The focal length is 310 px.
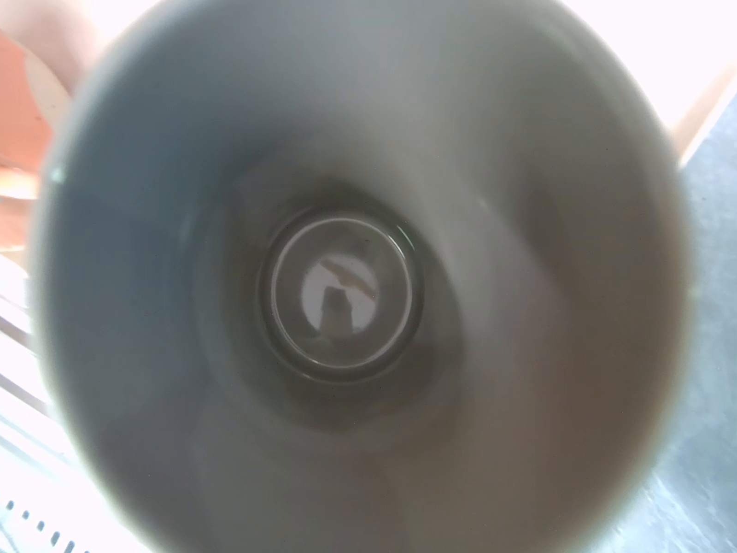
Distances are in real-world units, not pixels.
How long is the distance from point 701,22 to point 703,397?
0.159m

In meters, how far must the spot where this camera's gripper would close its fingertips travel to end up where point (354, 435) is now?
0.006

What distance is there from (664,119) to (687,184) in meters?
0.030

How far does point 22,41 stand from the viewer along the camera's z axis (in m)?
0.137

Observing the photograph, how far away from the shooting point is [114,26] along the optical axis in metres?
0.137

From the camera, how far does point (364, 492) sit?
0.227ft

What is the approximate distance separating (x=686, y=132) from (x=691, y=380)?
4.34 inches

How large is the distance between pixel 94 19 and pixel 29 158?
81 millimetres

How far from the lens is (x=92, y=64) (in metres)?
0.139

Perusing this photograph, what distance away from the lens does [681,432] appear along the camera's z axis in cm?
17.2

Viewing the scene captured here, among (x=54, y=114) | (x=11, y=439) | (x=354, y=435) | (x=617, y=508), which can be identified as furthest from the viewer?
(x=11, y=439)

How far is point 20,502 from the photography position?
171mm

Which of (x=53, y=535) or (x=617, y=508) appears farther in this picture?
(x=53, y=535)

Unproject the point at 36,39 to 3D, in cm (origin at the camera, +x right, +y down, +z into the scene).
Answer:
(-16.7, -11.2, 13.7)

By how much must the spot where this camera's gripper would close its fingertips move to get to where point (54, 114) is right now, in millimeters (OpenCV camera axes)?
(-128, -115, 27)

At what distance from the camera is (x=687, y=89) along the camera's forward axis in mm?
146

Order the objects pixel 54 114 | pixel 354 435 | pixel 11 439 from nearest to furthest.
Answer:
pixel 354 435 → pixel 54 114 → pixel 11 439

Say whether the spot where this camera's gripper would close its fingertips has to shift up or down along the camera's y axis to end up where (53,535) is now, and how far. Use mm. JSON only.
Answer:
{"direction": "down", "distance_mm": 99}

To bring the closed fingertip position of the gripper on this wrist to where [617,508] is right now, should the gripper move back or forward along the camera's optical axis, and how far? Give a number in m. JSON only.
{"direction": "back", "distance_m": 0.037}

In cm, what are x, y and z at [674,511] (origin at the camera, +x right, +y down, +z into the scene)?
(15.5, 11.2, 17.8)

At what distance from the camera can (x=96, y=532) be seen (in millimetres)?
174

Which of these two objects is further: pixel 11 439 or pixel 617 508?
pixel 11 439

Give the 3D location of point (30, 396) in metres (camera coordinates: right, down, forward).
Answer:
(-0.199, 0.066, 0.166)

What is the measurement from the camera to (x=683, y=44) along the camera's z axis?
0.145 metres

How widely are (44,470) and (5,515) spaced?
41 mm
